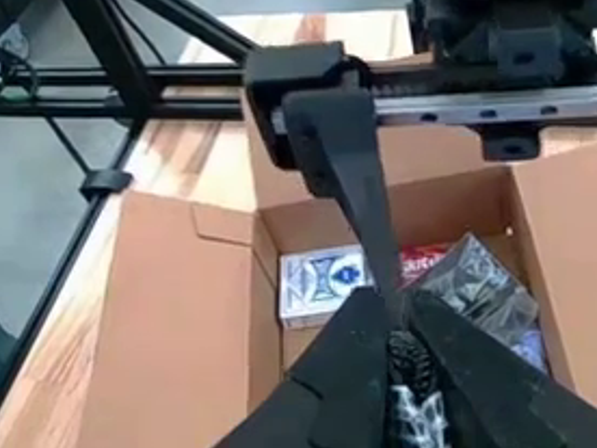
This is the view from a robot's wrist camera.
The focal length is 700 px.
**i need the depth for the point at column 355, row 202
A: 0.41 meters
B: 0.22 meters
C: 0.12 meters
D: 0.78 meters**
B

**Say whether the point at column 293, row 405 is located less than 0.1 meters from the camera that shot this.
A: Yes
B: No**
A

**Quick one: depth of the point at column 299, row 252?
A: 1.14 meters
B: 0.61 meters**
B

**Who's farther from the camera here, the point at column 223, row 397 or the point at column 18, row 407?
A: the point at column 223, row 397
B: the point at column 18, row 407**
B

**Is the point at column 251, row 433 nearer the camera than the point at column 11, row 386 is?
A: Yes
B: No**
A

**Tell me how far it is between the point at column 355, row 202 and the point at column 223, row 397.
A: 0.29 meters
B: 0.09 meters
C: 0.16 meters**
A

**Let me check the distance from the point at column 293, row 405 to the point at column 11, row 386.
A: 0.98 meters
B: 0.65 meters**
B

